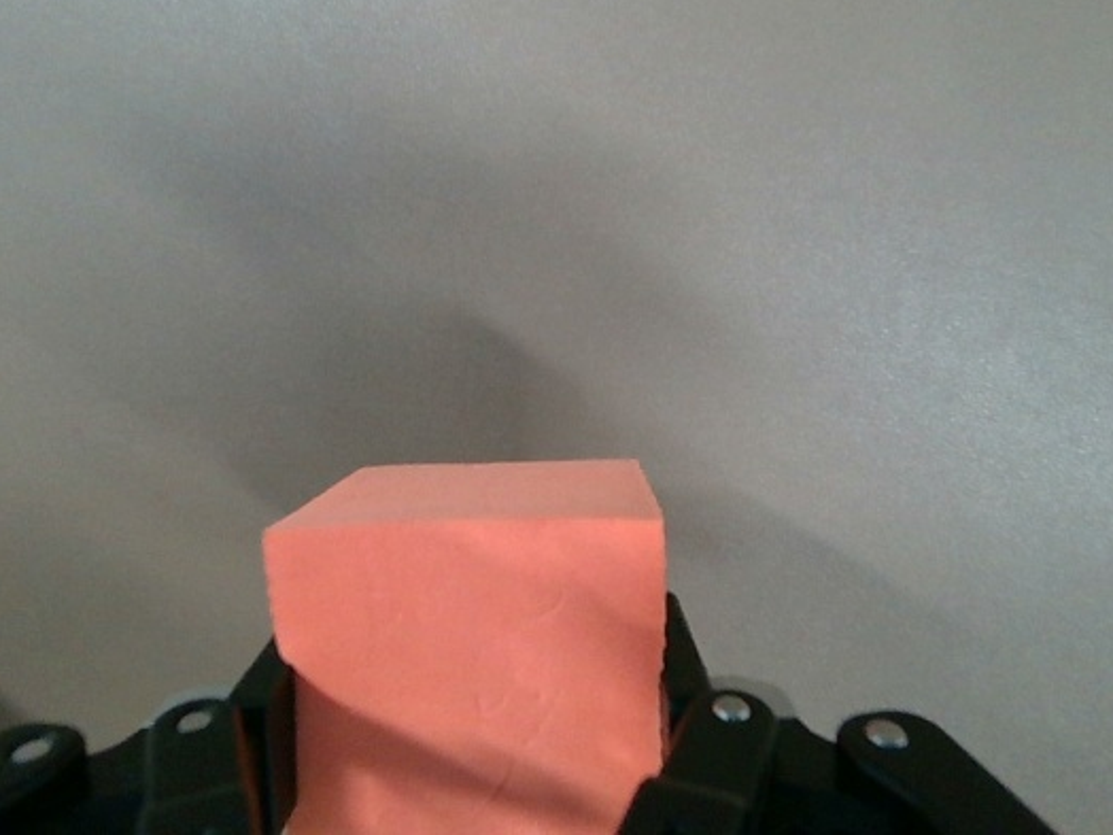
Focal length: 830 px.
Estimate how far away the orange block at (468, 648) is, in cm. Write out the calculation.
Real span: about 6.0 cm
Endpoints: (281, 648), (661, 648)
Span in pixels = 661 - 281 = 380 px
Depth = focal length * real span / span in pixels = 830 * 6.0 / 380 = 13.1 cm
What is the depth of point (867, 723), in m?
0.107
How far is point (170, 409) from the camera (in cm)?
26.0
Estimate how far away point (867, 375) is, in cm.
22.4
